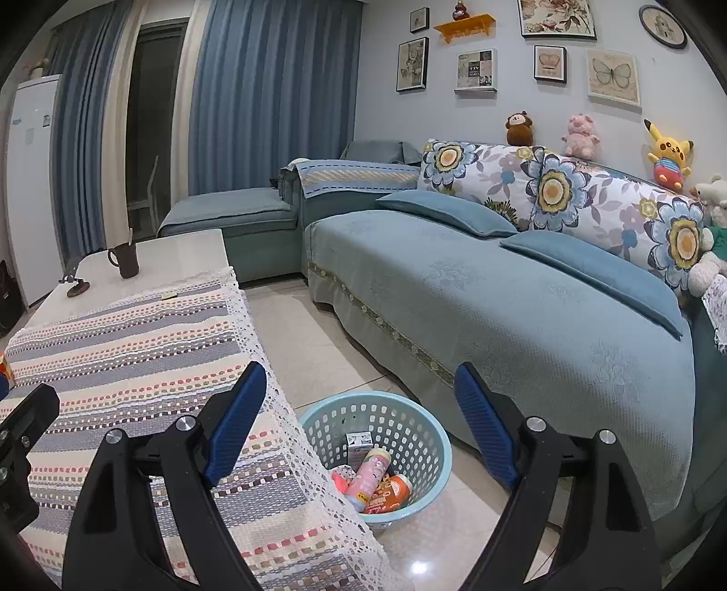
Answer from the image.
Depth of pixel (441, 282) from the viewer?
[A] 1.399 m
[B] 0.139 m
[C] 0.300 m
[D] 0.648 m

D

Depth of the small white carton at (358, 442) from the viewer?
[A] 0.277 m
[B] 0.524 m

B

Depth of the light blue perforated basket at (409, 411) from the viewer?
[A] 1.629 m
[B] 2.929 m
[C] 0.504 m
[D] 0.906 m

C

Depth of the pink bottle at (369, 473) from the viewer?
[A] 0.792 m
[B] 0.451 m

B

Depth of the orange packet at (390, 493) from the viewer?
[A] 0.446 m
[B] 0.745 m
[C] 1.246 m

A

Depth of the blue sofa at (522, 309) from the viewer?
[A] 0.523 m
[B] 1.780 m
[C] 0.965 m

A

